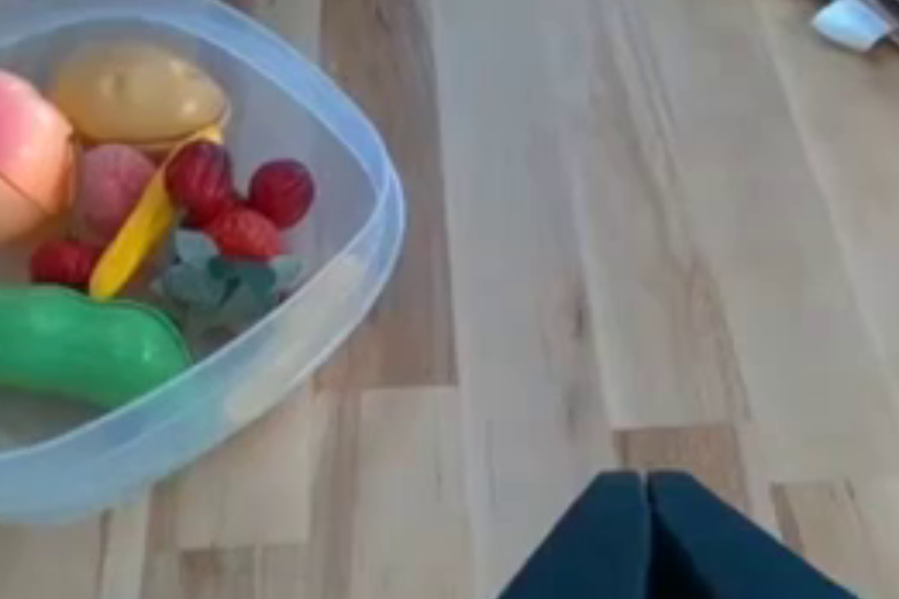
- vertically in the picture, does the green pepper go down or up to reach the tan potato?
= up
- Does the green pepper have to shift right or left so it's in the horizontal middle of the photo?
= right
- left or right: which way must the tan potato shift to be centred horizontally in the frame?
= right
